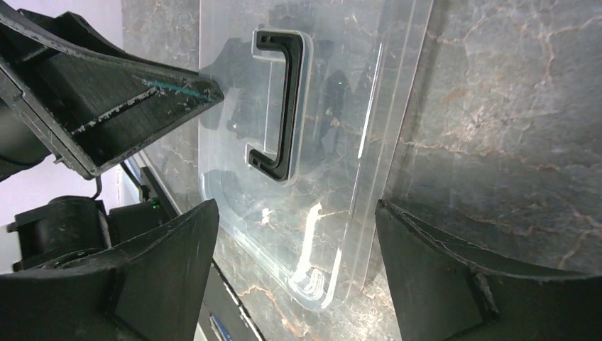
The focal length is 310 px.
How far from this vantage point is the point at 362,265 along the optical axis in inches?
6.68

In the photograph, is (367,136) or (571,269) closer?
(571,269)

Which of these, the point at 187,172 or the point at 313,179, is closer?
the point at 313,179

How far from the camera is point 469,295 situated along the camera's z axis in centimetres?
6.6

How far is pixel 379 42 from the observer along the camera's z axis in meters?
0.141

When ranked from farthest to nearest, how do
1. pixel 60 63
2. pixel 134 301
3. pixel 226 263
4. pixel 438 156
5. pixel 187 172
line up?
pixel 187 172 > pixel 226 263 > pixel 60 63 > pixel 438 156 > pixel 134 301

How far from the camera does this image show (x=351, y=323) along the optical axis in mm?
184

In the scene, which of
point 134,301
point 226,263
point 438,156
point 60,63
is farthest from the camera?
point 226,263

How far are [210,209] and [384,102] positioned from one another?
0.305 ft

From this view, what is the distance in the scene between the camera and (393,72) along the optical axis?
13.8cm

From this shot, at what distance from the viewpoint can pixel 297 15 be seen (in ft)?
0.585

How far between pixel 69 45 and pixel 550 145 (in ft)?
0.676

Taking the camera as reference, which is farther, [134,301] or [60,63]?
[60,63]

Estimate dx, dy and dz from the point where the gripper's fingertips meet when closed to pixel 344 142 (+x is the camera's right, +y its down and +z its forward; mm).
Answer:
(26, -32, 17)

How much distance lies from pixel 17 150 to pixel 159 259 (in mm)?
167

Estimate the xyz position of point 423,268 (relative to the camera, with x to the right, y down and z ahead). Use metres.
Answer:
(0.037, 0.029, 0.091)

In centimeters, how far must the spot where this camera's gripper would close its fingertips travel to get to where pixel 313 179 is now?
4.4

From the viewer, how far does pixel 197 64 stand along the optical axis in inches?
11.38

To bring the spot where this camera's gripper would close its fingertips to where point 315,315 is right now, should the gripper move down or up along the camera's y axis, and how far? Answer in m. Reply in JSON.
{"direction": "down", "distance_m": 0.082}

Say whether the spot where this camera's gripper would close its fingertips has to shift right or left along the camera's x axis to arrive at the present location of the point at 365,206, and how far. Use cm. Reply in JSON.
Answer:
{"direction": "right", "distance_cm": 3.6}

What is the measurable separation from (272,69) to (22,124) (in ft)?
0.491

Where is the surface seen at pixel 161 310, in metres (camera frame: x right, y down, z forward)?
(-0.039, 0.039, 0.086)

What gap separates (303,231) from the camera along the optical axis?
0.206 metres

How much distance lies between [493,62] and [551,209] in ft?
0.177

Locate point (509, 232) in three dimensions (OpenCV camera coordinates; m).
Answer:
(0.077, 0.023, 0.112)

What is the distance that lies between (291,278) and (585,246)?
6.68 inches

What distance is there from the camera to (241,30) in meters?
0.225
